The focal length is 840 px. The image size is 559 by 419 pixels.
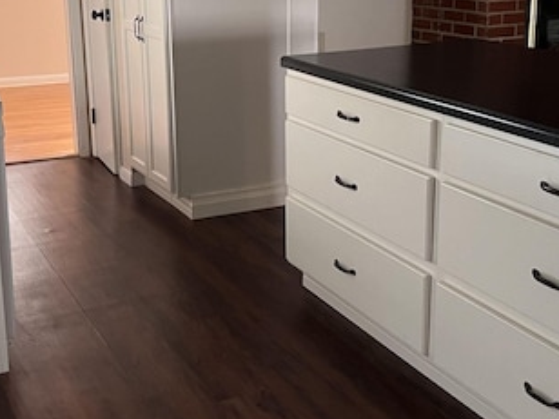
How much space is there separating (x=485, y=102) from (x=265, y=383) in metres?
1.06

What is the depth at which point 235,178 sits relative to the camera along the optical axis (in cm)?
398

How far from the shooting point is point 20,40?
6988mm

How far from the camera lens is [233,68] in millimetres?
3841

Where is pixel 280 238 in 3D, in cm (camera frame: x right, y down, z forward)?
(0, 12, 368)

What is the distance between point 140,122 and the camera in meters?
4.26

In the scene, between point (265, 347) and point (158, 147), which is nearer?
point (265, 347)

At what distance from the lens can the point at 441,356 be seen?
7.78 ft

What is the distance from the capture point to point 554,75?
2493 mm

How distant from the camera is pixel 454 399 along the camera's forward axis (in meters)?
2.43

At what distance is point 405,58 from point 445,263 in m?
0.85

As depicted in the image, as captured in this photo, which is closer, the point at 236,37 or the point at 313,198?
the point at 313,198

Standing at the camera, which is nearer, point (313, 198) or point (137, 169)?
point (313, 198)

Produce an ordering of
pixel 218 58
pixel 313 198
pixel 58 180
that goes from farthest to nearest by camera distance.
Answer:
pixel 58 180 > pixel 218 58 > pixel 313 198

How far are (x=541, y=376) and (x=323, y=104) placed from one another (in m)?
1.13

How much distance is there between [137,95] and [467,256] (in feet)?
8.13

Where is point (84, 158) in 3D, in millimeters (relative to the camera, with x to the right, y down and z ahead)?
(-1191, -313, 5084)

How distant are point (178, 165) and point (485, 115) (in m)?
2.06

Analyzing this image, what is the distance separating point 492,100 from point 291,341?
1.08 meters

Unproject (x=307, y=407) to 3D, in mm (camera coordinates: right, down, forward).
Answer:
(79, 555, 2411)

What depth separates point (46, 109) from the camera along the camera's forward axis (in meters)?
6.30

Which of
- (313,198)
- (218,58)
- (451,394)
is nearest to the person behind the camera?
(451,394)

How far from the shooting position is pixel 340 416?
237 centimetres
